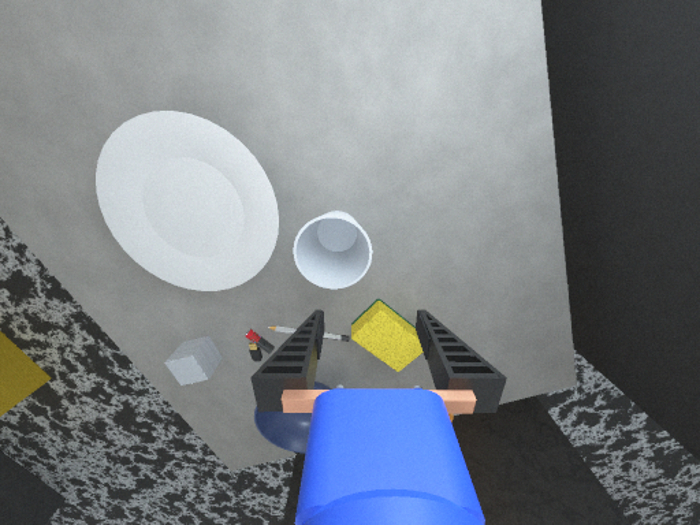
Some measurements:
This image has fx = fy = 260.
Q: Between the cup at <332, 250> and the USB stick at <254, 352>, which is further from where the shot was taken?
A: USB stick
Q: Which would the camera see as farther away: the pencil at <327, 335> or the plate at <187, 201>?
A: pencil
Q: If I'm looking through this camera, how far away is the sponge at <386, 335>, in cm?
A: 38.6
